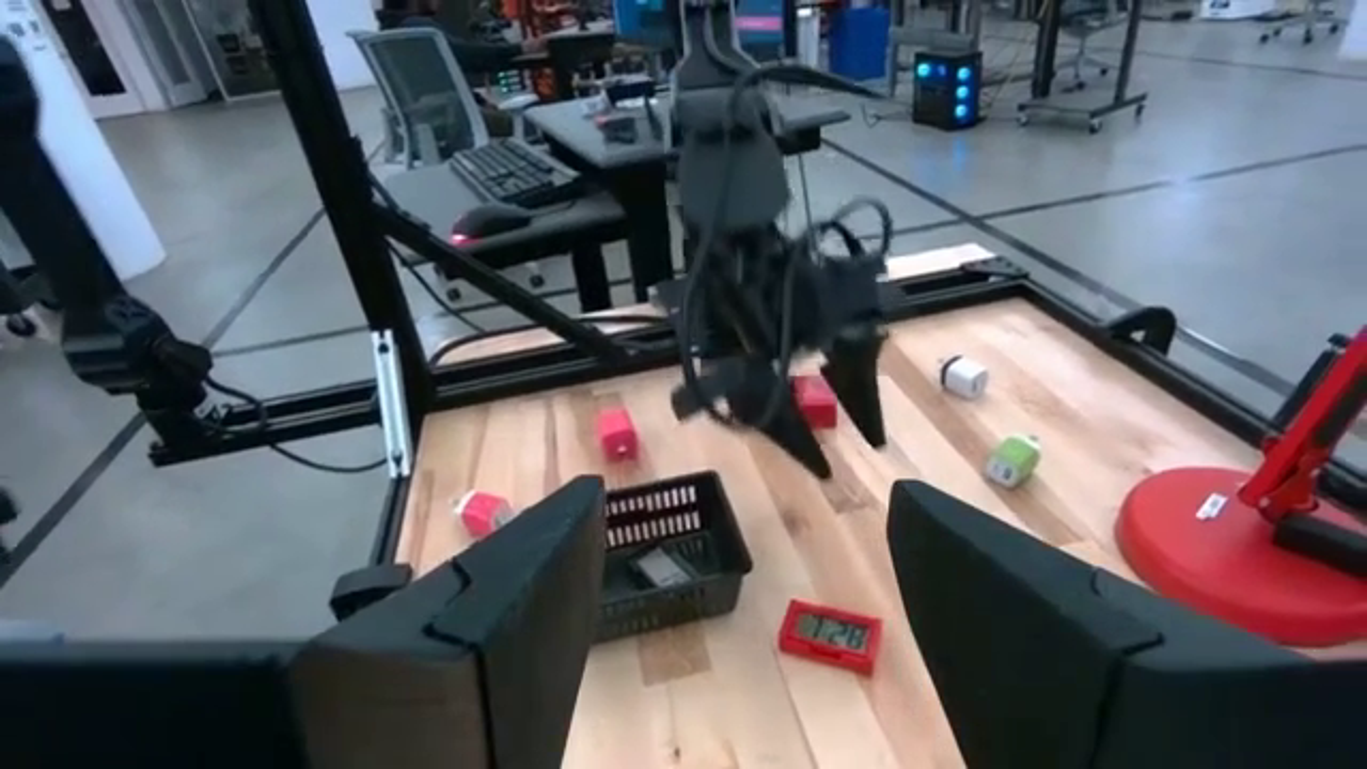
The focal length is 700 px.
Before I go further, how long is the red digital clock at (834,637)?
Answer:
~63 millimetres
